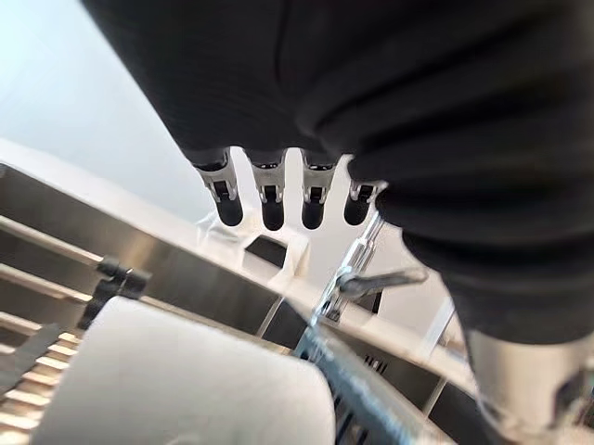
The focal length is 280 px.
Input: Estimate the real-world distance between the surface at (61, 420) and the surface at (509, 294). (Unit: centimeters) Roughly is fine.
Output: 13 cm
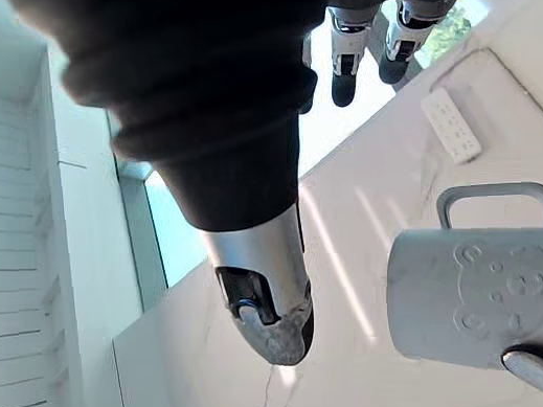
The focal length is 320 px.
Input: Estimate the real-world distance between the surface at (403, 139) and the surface at (472, 190). (Unit: centimeters) Roughly is fine.
Output: 51 cm
